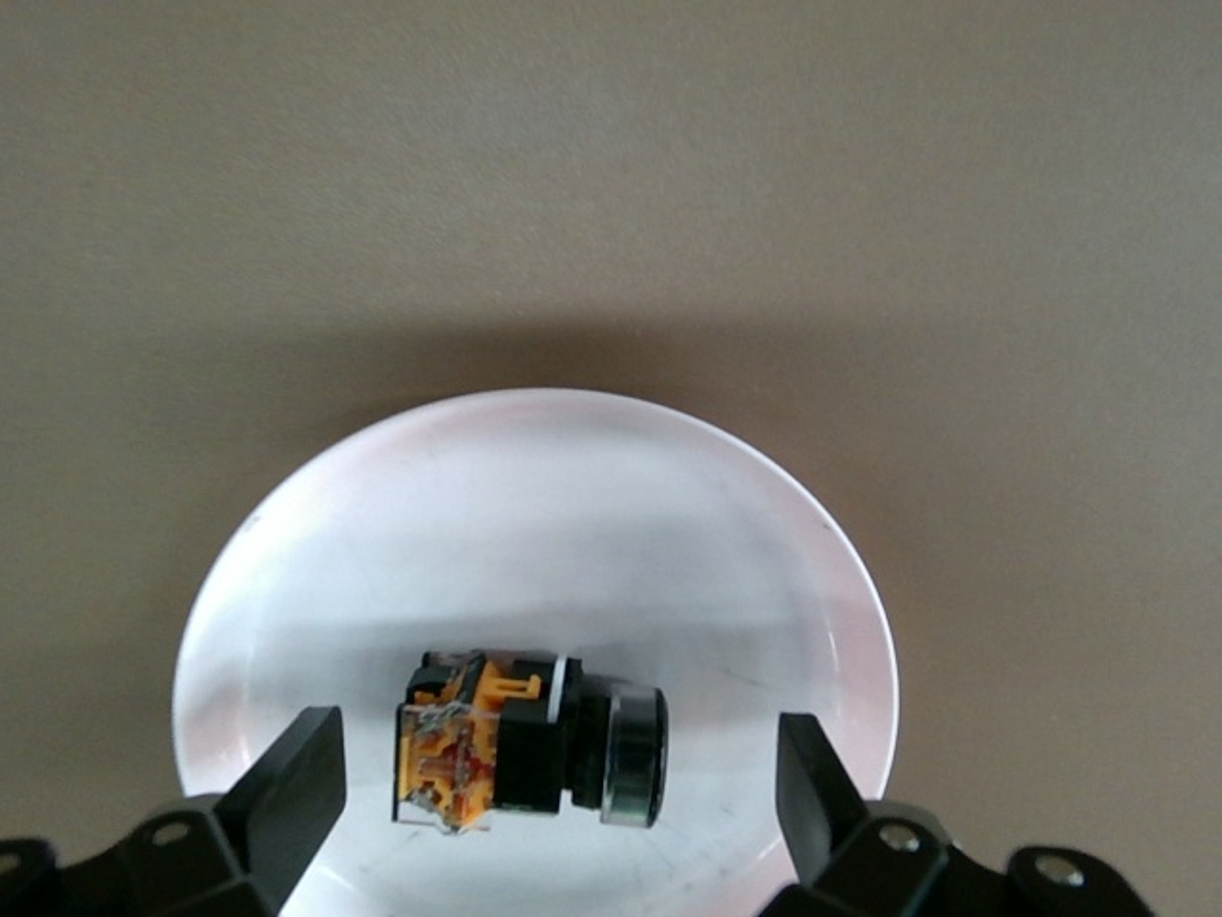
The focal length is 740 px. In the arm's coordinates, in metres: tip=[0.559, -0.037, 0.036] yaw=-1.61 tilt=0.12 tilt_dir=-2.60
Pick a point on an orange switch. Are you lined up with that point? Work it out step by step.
Orange switch: at (531, 738)
Where the gripper would land: (565, 667)
Error right in the picture ≈ -0.009 m
Error up in the picture ≈ -0.009 m
Picture right, in the arm's axes = (cos(yaw), sin(yaw)) = (cos(-1.61), sin(-1.61)) = (-0.039, -0.999)
Picture up, in the arm's axes = (-sin(yaw), cos(yaw)) = (0.999, -0.039)
Move = error right × picture right + error up × picture up = -0.009 × (-0.039, -0.999) + (-0.009) × (0.999, -0.039) = (-0.009, 0.009) m
Goal = tip + move = (0.559, -0.037) + (-0.009, 0.009) = (0.550, -0.028) m
Length of the move = √((-0.009)² + 0.009²) = 0.013 m
Lined up (within 0.02 m)? 0.013 < 0.02, so yes
